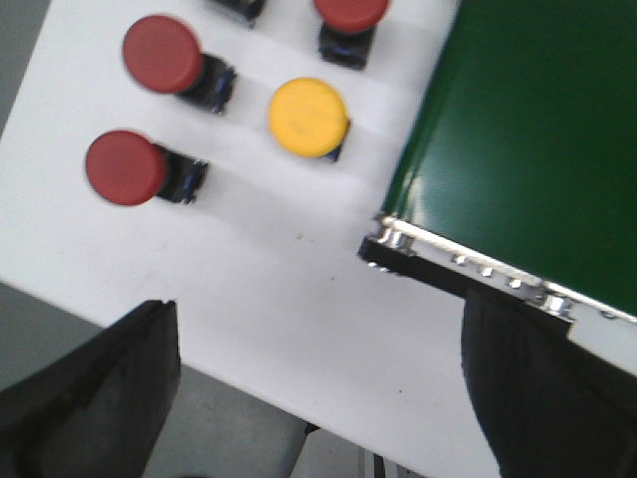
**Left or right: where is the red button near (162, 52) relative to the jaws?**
Left.

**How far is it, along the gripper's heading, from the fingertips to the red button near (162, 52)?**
5.9 in.

